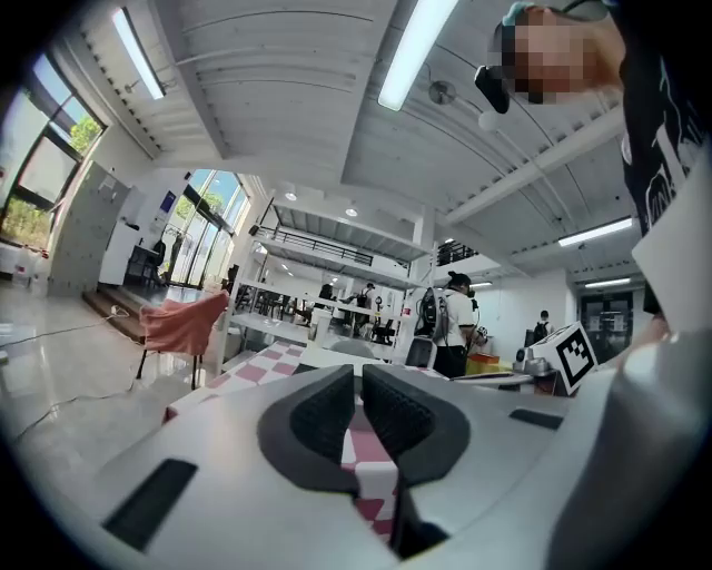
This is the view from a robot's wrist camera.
I want to know how far the point at (336, 262) is from the point at (387, 217).
1: 11.90 metres 2: 3.25 metres 3: 6.21 metres 4: 1.70 metres
Answer:
3
Looking at this photo, what's the depth of the point at (353, 155)?
1: 1.88 metres 2: 3.52 metres
Answer:
1
What is the direct line distance between the point at (364, 212) and the point at (353, 155)?
1: 10.27 metres 2: 5.37 metres
Answer:
2
Calculate the distance from the point at (476, 256) to the point at (424, 269).
1: 1.53 metres 2: 3.00 metres
Answer:
2
Depth order question: does the point at (336, 262) come after the point at (387, 217) going away from the camera?
1: No 2: Yes
Answer:
1
So how far away from us is the point at (424, 269) in this picture?
1: 0.65 metres 2: 4.45 metres 3: 1.23 metres 4: 2.34 metres
Answer:
4
Tell me the distance between the camera and the point at (476, 256).
1: 4.09 metres 2: 2.15 metres 3: 1.13 metres 4: 7.76 metres
Answer:
1
Is the point at (364, 212) out past 4 metres from the camera?
1: No 2: Yes
Answer:
2
